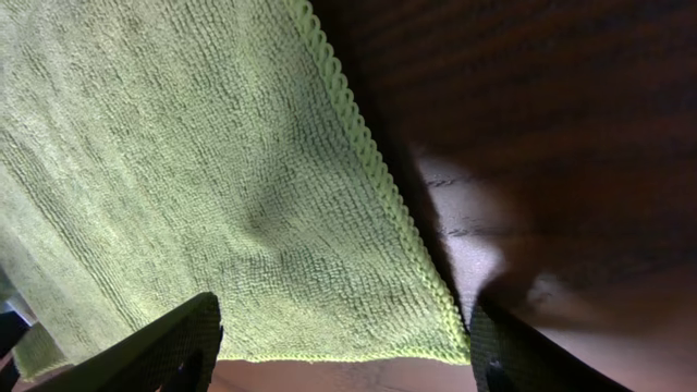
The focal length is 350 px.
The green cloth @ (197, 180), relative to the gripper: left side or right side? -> left
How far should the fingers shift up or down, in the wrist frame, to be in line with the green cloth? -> up by 28mm
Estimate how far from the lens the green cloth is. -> 113mm
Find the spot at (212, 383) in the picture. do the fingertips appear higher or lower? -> higher
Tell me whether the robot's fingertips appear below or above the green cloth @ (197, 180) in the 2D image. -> below
